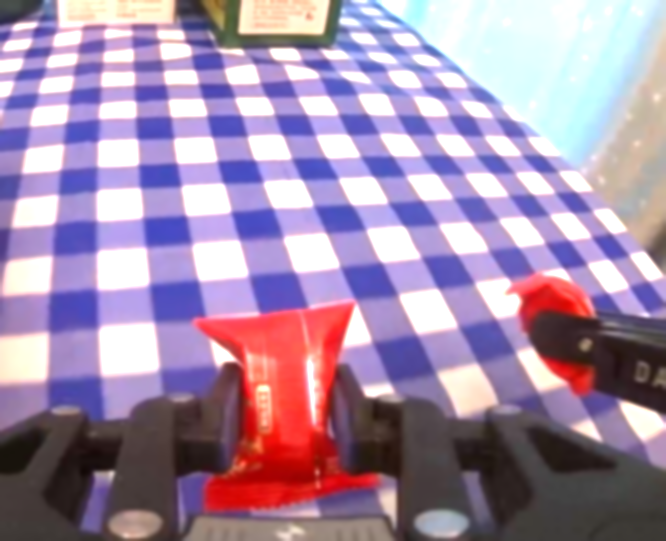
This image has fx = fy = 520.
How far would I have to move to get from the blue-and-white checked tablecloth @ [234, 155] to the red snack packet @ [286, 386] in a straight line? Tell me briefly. About 0.263 m apart.
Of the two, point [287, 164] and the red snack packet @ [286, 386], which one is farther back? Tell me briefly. Point [287, 164] is more distant.
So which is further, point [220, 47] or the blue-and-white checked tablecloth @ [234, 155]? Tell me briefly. Probably point [220, 47].
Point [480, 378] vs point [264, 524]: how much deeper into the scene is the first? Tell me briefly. 0.216 m behind.
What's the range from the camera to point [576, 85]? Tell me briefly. Somewhere near 0.936 m.
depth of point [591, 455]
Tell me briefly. About 0.077 m from the camera.
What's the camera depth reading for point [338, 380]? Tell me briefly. Close to 0.131 m.
